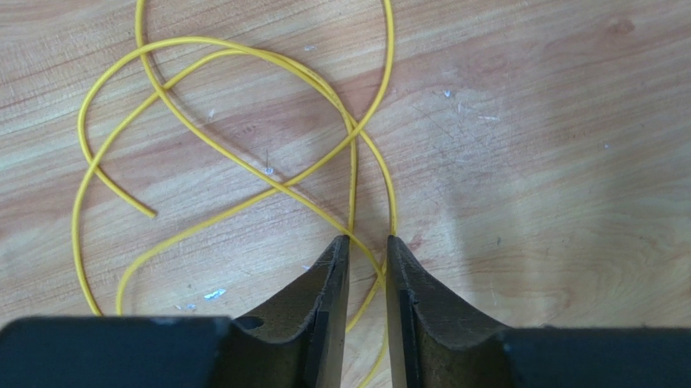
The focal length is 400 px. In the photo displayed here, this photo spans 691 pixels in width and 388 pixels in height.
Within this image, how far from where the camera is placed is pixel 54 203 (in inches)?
6.00

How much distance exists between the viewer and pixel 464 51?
0.450 ft

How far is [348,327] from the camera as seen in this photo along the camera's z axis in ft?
0.524

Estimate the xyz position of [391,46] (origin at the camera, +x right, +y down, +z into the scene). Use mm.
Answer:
(16, -50, 136)

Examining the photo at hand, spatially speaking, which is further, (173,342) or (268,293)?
(268,293)

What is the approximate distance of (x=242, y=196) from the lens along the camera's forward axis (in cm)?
15.0

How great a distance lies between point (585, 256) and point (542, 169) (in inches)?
1.59

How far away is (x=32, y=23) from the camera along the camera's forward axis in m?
0.139

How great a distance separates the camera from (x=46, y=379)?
0.104 ft

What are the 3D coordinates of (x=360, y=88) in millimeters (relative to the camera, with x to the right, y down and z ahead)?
(5, -37, 141)

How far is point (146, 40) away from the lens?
13.9cm

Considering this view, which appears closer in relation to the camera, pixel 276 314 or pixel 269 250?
pixel 276 314

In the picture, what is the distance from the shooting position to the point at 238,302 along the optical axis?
0.523 ft

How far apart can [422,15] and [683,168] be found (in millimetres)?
114

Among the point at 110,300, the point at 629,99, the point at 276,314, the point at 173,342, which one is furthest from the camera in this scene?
the point at 110,300

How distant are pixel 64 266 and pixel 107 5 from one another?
3.79 inches

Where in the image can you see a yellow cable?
[352,130]

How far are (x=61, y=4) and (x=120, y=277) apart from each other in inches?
3.82
